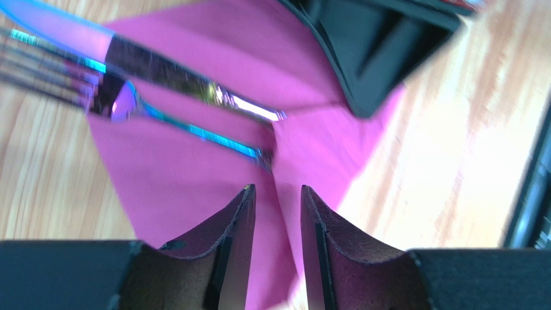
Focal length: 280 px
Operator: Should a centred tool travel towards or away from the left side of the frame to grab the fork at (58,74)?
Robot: Towards
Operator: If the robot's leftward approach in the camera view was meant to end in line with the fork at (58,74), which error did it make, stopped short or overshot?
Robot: Stopped short
